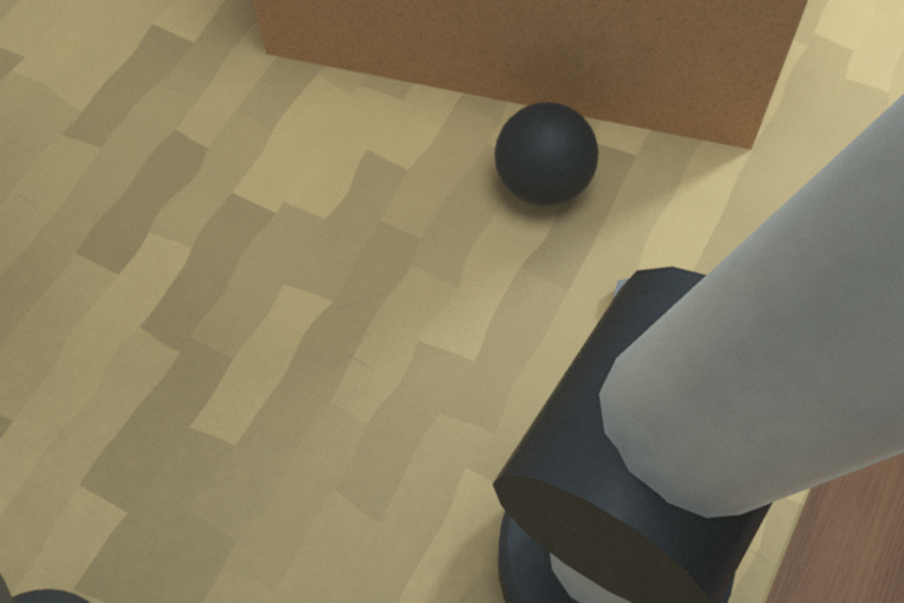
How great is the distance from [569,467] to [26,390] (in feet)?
1.178

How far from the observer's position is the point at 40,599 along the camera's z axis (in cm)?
51.0

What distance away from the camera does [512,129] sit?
0.604 m

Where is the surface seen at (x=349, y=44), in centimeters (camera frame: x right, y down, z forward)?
(-6.1, -15.2, 66.5)

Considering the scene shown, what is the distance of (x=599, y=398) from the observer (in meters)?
0.362

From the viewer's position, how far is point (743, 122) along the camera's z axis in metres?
0.636

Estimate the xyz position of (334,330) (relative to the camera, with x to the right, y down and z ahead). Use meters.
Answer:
(-0.064, 0.016, 0.608)

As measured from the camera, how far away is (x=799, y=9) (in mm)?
550

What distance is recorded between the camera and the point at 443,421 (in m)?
0.582

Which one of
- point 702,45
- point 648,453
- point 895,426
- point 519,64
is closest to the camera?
point 895,426

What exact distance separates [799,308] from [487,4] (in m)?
0.409

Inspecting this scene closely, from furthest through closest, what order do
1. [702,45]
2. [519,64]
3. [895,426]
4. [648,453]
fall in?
1. [519,64]
2. [702,45]
3. [648,453]
4. [895,426]

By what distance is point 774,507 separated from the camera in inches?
21.98

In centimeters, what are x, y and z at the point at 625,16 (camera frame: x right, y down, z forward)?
(9.1, -14.9, 58.5)

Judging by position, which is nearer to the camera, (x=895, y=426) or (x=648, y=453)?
(x=895, y=426)

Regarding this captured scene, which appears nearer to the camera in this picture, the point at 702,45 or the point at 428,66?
the point at 702,45

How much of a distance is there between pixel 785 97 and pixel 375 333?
0.940 ft

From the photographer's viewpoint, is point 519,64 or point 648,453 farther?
point 519,64

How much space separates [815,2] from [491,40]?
8.84 inches

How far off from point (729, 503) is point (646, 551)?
0.036m

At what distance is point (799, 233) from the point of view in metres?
0.233

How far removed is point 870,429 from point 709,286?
0.193 feet

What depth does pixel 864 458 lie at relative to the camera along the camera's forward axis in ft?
0.867
